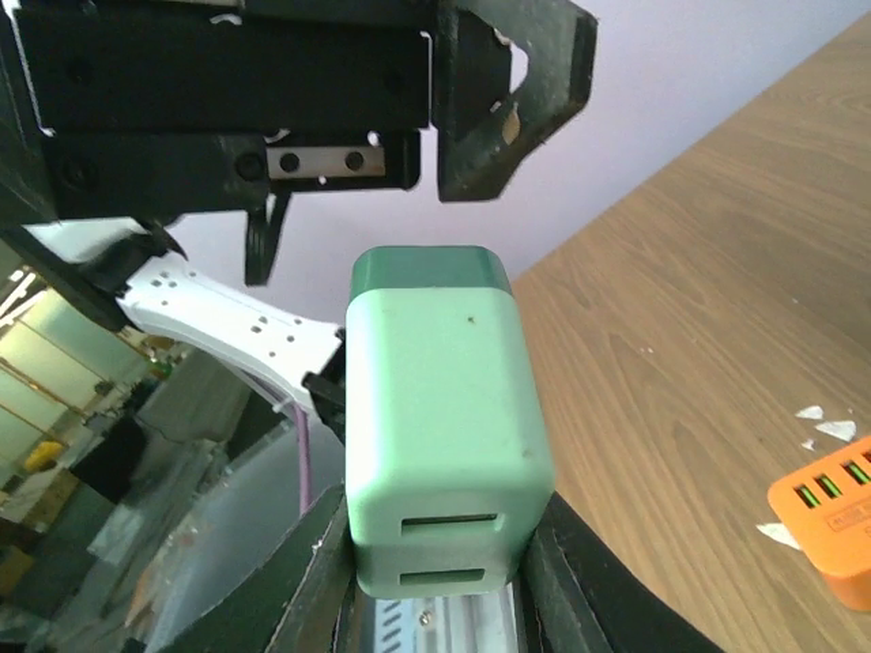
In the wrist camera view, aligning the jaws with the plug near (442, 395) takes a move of 0.000 meters to the right and 0.035 meters up.
